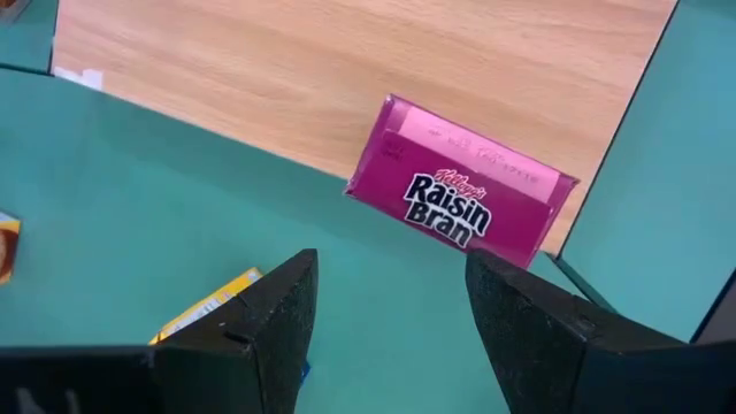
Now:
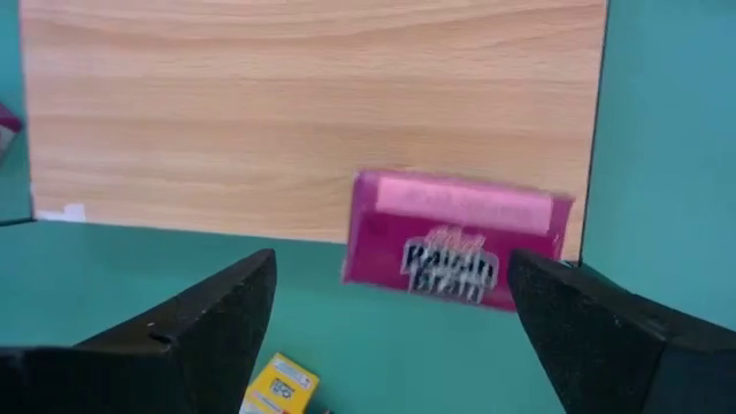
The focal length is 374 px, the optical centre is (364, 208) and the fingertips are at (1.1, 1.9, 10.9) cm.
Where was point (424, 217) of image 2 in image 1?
[442, 154]
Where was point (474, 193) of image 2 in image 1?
[491, 148]
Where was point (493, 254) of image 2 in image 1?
[488, 210]
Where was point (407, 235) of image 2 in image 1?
[417, 169]
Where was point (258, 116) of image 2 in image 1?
[295, 32]
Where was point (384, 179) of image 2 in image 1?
[413, 110]
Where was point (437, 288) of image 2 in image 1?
[432, 222]
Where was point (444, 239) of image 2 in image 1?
[451, 181]
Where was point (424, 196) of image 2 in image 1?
[446, 136]
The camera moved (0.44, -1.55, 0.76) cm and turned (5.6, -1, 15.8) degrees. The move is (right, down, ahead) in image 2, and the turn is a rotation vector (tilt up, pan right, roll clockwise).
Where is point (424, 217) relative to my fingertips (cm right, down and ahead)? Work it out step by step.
Same point in image 1: (442, 154)
Lens distortion: small
With the camera's turn undone = (442, 154) rotated by (-5.6, 1, -15.8) degrees = (435, 170)
Shift in y = 170 − 217 = -47 px
Pixels from centre = 170 − 208 = -38 px
Depth = (focal length × move down − pixels from centre × move ahead) ÷ shift = (374 × (-1.55) − (-38) × 0.76) ÷ (-47) = (-579.7 − (-28.88)) ÷ (-47) = -550.82 ÷ (-47) = 11.7 cm
Right of the camera = (x − centre x) × depth ÷ focal length = (424 − 364) × 11.7 ÷ 374 = 1.9 cm
Down from the camera = (y − centre y) × depth ÷ focal length = (217 − 208) × 11.7 ÷ 374 = 0.3 cm
From the fingertips = (right, down, depth) − fingertips = (1.9, 0.3, 11.7) − (1.1, 1.9, 10.9) = (0.8, -1.6, 0.8) cm
Between the fingers? maybe
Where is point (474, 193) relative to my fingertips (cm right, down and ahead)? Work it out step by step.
Same point in image 1: (491, 148)
Lens distortion: small
With the camera's turn undone = (491, 148) rotated by (-5.6, 1, -15.8) degrees = (480, 152)
Shift in y = 152 − 193 = -41 px
Pixels from centre = 152 − 208 = -56 px
Depth = (focal length × move down − pixels from centre × move ahead) ÷ shift = (374 × (-1.55) − (-56) × 0.76) ÷ (-41) = (-579.7 − (-42.56)) ÷ (-41) = -537.14 ÷ (-41) = 13.1 cm
Right of the camera = (x − centre x) × depth ÷ focal length = (474 − 364) × 13.1 ÷ 374 = 3.9 cm
Down from the camera = (y − centre y) × depth ÷ focal length = (193 − 208) × 13.1 ÷ 374 = -0.5 cm
From the fingertips = (right, down, depth) − fingertips = (3.9, -0.5, 13.1) − (1.1, 1.9, 10.9) = (2.8, -2.4, 2.2) cm
Between the fingers? no
